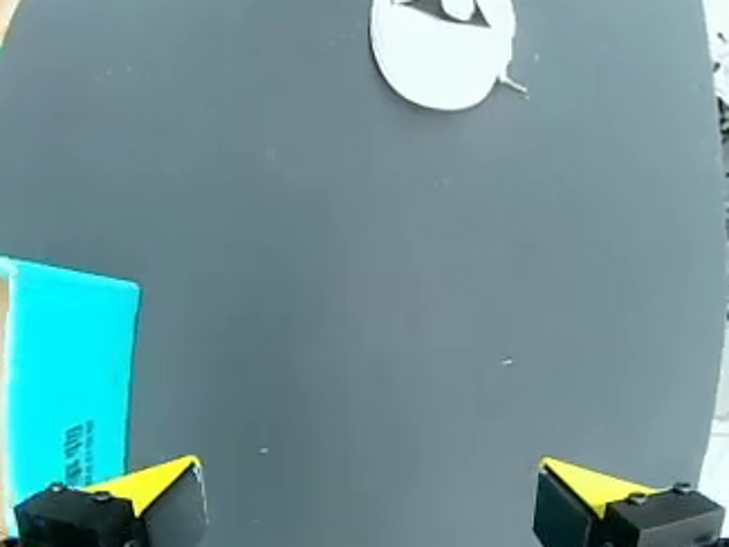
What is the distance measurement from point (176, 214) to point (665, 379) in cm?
39.8

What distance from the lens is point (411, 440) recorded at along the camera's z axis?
310mm

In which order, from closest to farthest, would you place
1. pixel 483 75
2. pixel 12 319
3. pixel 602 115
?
pixel 12 319, pixel 483 75, pixel 602 115

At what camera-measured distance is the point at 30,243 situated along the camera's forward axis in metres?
0.302

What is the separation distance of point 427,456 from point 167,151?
0.284 meters

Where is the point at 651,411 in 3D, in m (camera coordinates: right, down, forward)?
(0.233, 0.109, 0.322)

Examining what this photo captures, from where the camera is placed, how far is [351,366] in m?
0.311

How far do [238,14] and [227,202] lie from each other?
0.155 m

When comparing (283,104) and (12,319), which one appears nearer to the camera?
(12,319)

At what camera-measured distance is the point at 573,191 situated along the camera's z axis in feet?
1.080

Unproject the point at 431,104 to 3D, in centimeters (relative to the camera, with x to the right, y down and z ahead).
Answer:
(4.7, -11.9, 31.6)

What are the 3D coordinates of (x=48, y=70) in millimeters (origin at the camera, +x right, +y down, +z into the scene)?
(-270, -178, 312)

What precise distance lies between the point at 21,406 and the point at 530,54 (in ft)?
1.336

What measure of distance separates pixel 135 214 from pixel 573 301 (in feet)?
1.056

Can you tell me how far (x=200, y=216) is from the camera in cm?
31.1

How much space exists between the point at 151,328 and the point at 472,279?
0.225 meters

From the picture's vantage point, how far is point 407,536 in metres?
0.305

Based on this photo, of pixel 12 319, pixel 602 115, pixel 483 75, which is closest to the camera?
pixel 12 319

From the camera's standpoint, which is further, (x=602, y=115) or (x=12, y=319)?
(x=602, y=115)

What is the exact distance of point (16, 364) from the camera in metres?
0.165

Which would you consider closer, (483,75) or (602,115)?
(483,75)

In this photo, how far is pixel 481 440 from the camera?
1.027 feet

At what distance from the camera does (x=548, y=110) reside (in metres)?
0.332
